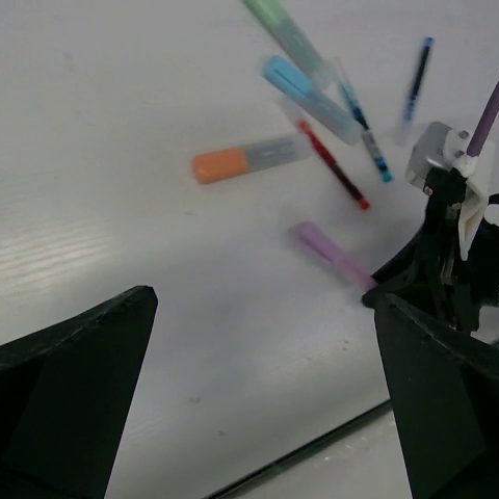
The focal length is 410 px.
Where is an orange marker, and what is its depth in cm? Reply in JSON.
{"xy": [219, 165], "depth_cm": 35.2}
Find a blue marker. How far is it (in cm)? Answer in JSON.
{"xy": [409, 114], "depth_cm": 46.1}
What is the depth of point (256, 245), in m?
0.38
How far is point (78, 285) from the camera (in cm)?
31.6
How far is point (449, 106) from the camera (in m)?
0.49
